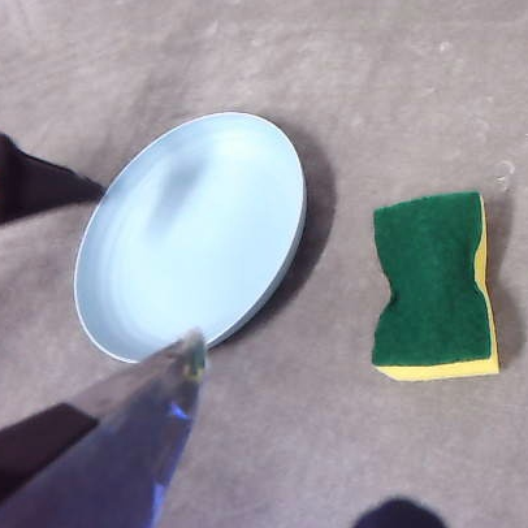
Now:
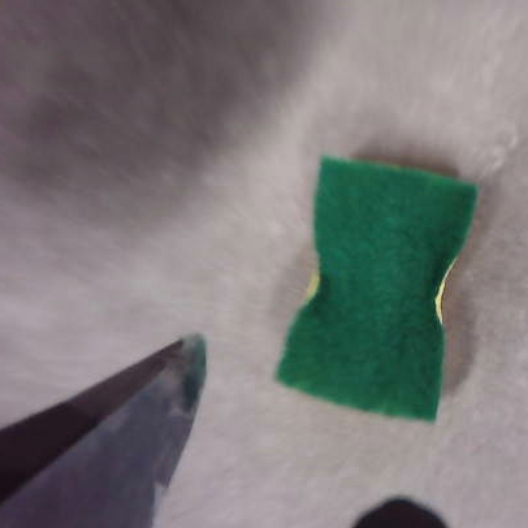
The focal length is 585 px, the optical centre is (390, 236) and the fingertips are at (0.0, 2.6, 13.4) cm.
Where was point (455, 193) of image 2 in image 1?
[464, 199]
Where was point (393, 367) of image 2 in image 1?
[448, 324]
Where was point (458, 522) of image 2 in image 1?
out of view
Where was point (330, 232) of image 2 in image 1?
[388, 253]
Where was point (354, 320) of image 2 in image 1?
[416, 302]
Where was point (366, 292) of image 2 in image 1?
[419, 281]
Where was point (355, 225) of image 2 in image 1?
[402, 242]
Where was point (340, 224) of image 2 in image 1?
[392, 245]
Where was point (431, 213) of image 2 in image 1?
[450, 217]
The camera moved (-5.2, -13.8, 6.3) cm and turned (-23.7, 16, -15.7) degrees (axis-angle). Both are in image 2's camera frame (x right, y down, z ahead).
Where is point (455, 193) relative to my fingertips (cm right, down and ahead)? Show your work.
Same point in image 1: (464, 199)
Lens distortion: small
Corrected for the turn = (464, 199) rotated by (23.7, -16, 15.7) degrees = (343, -63)
Shift in y = -63 - 193 = -256 px
Pixels from centre = -63 - 236 = -299 px
Depth = (focal length · move down - pixels from centre · move ahead) / shift = (585 · (-13.8) - (-299) · 6.3) / (-256) = (-8073 - (-1883.7)) / (-256) = -6189.3 / (-256) = 24.2 cm
Right of the camera = (x - centre x) · depth / focal length = (455 - 390) · 24.2 / 585 = 2.7 cm
Down from the camera = (y - centre y) · depth / focal length = (193 - 236) · 24.2 / 585 = -1.8 cm
From the fingertips = (right, down, depth) - fingertips = (2.7, -1.8, 24.2) - (0.0, 2.6, 13.4) = (2.7, -4.4, 10.8) cm
Between the fingers? no
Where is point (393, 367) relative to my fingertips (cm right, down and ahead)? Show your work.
Same point in image 1: (448, 324)
Lens distortion: small
Corrected for the turn = (448, 324) rotated by (23.7, -16, 15.7) degrees = (290, 68)
Shift in y = 68 - 367 = -299 px
Pixels from centre = 68 - 236 = -168 px
Depth = (focal length · move down - pixels from centre · move ahead) / shift = (585 · (-13.8) - (-168) · 6.3) / (-299) = (-8073 - (-1058.4)) / (-299) = -7014.6 / (-299) = 23.5 cm
Right of the camera = (x - centre x) · depth / focal length = (393 - 390) · 23.5 / 585 = 0.1 cm
Down from the camera = (y - centre y) · depth / focal length = (367 - 236) · 23.5 / 585 = 5.3 cm
From the fingertips = (right, down, depth) - fingertips = (0.1, 5.3, 23.5) - (0.0, 2.6, 13.4) = (0.1, 2.7, 10.1) cm
Between the fingers? no
